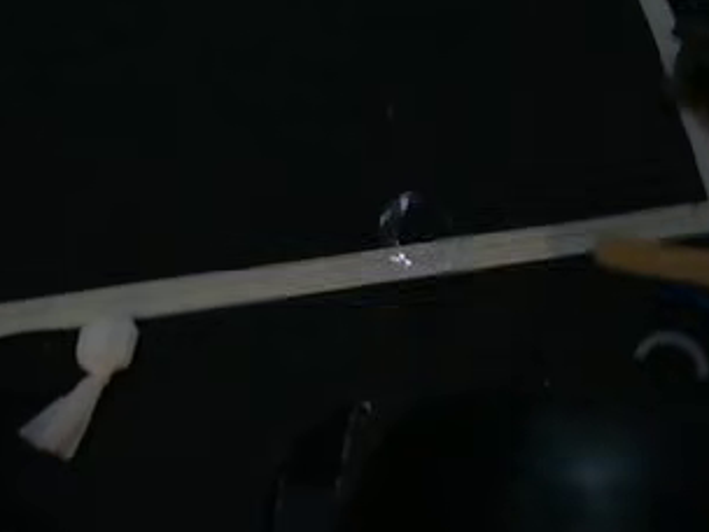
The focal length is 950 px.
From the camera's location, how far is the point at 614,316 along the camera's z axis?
836 millimetres

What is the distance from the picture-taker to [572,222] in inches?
34.72

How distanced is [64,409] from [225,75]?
14.68 inches

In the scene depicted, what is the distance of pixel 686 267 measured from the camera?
84.7 cm

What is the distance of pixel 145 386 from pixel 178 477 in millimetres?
87

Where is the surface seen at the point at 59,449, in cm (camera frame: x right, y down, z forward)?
(-24.9, 15.5, 79.9)

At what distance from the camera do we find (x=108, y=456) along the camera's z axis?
0.797 metres

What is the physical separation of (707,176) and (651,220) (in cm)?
7.6

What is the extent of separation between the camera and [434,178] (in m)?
0.909

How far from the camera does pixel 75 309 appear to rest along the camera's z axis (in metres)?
0.860

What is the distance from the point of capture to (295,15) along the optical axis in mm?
1009

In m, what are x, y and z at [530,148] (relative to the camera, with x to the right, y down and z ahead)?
(0.170, -0.114, 0.921)

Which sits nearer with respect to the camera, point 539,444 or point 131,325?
point 539,444

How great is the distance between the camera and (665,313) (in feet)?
2.730

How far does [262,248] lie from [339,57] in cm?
23.3

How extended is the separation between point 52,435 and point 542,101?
55.8 cm

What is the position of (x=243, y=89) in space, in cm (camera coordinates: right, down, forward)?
(-11.3, -17.7, 96.5)

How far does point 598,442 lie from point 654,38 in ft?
3.092

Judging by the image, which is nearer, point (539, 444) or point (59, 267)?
point (539, 444)

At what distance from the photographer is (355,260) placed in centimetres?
87.2
